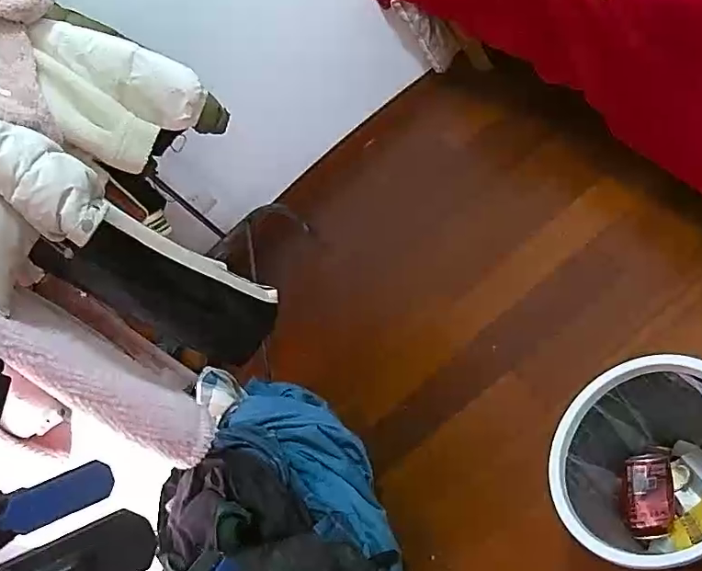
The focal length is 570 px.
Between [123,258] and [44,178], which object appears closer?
[44,178]

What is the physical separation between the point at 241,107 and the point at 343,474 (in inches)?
48.65

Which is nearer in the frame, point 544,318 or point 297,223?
point 544,318

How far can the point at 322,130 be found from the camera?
1862mm

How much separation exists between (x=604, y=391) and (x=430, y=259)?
30.16 inches

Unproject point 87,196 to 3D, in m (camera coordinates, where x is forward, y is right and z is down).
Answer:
(0.656, -0.333, -0.122)

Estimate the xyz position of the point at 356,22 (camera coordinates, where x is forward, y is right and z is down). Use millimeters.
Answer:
(1684, -20, -841)

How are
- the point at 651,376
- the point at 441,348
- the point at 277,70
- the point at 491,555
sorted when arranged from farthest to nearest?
the point at 277,70 > the point at 441,348 > the point at 491,555 > the point at 651,376

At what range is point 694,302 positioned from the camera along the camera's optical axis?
0.863m

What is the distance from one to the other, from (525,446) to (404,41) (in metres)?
1.392

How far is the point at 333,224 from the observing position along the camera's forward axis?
5.588ft

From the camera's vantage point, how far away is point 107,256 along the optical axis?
0.899 meters

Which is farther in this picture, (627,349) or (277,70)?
(277,70)

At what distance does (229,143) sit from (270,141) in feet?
0.446

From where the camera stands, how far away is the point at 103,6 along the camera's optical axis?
1.395 meters

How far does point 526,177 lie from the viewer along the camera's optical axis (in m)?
1.316

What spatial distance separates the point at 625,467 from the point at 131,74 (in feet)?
3.706

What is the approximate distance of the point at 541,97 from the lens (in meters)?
1.481

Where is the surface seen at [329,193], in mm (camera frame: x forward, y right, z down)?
(1827, -76, -296)

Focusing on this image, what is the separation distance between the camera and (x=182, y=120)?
1136mm

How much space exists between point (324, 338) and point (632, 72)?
928 millimetres

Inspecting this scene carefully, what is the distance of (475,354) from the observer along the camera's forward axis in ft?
3.606

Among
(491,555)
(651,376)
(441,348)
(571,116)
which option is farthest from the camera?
(571,116)
